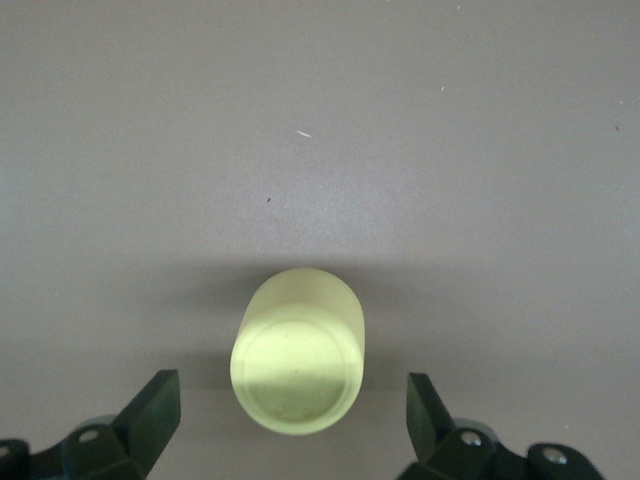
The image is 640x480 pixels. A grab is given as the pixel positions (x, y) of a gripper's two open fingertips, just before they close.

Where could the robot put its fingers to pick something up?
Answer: [[222, 326], [378, 357]]

